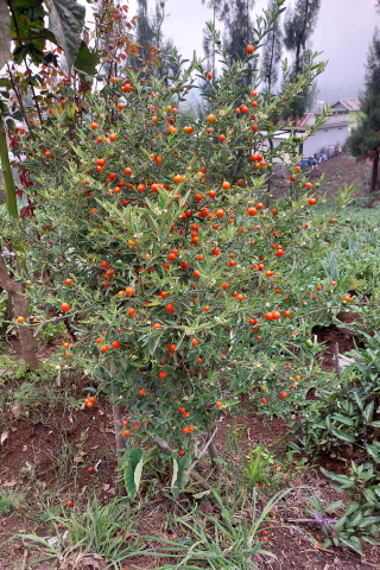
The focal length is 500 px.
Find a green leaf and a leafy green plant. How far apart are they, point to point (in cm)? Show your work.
Green leaf: at (132, 470), depth ≈ 156.5 cm
Leafy green plant: at (257, 466), depth ≈ 169.8 cm
Difference across the image ≈ 40.6 cm
Depth difference = 169.8 − 156.5 = 13.3 cm
Straight-line distance = √(difference across the image² + depth difference²) = √(40.6² + 13.3²) = 42.7 cm
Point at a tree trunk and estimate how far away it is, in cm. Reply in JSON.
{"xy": [118, 429], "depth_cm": 172.6}
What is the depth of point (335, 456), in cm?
191.7
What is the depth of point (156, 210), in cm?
115.1
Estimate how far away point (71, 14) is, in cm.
152.2
